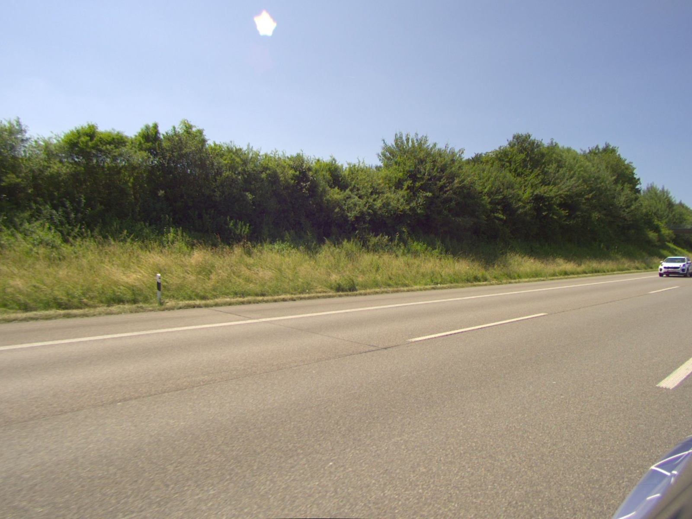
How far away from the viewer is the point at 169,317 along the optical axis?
1026cm

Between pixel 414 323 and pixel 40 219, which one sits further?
pixel 40 219

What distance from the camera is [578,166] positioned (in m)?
57.9

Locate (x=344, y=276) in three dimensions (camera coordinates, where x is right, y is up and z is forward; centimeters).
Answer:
(-8, -78, 2074)

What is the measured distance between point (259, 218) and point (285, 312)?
12174 millimetres

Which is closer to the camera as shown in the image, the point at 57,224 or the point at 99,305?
the point at 99,305

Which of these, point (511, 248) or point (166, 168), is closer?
point (166, 168)

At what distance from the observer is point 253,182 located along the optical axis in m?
24.3

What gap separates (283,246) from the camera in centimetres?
2167

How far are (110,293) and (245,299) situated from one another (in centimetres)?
424

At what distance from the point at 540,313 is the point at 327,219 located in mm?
16435

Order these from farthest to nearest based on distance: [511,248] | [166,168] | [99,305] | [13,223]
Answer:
[511,248], [166,168], [13,223], [99,305]

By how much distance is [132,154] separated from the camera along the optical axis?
1856 centimetres

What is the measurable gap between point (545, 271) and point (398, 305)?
26.5 m

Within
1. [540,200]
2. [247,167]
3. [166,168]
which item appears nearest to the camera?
[166,168]

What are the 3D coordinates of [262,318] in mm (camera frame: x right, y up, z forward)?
(-2033, -1365, 10316)

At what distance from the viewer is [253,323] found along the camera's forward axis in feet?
31.0

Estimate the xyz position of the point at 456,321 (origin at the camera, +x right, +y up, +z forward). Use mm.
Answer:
(2533, -1392, 10131)

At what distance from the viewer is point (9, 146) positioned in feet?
52.3

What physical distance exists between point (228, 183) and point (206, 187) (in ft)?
3.50

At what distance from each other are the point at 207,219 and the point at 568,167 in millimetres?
52601

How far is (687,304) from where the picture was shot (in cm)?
1425

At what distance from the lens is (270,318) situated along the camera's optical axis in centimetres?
1020
